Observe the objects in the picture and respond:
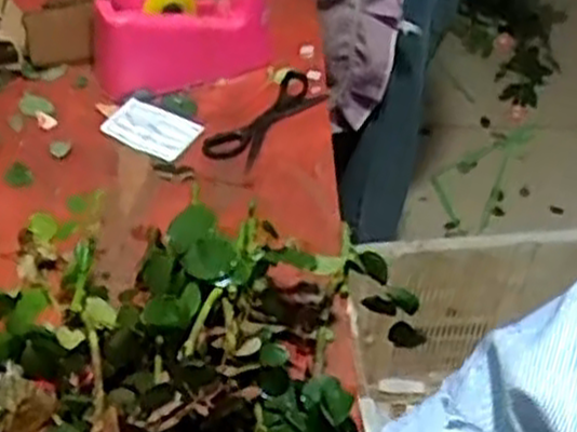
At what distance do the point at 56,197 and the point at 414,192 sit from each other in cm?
152.6

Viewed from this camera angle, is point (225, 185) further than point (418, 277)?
No

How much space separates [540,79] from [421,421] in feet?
7.980

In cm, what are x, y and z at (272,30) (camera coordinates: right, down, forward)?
(-2.1, -23.9, 112.5)

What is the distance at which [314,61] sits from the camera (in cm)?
109.3

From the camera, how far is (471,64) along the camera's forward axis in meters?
2.651

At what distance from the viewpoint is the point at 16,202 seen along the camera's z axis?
85.9 cm

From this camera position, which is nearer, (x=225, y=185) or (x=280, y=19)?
(x=225, y=185)

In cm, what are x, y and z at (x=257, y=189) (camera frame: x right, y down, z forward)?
(-3.2, -2.7, 89.8)

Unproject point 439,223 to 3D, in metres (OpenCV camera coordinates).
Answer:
(0.379, 0.018, 2.192)

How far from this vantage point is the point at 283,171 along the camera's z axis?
2.959 ft

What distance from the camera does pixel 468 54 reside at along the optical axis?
105.47 inches

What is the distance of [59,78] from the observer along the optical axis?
39.58 inches

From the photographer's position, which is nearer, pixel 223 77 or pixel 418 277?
pixel 223 77

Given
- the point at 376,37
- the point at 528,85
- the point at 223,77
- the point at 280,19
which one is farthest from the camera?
the point at 528,85

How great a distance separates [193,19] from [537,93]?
1.854 m

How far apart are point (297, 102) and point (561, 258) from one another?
780 millimetres

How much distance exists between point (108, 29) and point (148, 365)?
1.370ft

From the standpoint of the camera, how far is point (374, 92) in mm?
1394

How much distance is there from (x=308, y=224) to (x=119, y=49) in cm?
29.4

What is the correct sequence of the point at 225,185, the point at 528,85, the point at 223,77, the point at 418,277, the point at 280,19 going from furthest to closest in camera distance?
the point at 528,85
the point at 418,277
the point at 280,19
the point at 223,77
the point at 225,185

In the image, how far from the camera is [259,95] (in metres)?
1.006

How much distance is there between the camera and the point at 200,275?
65.9 cm
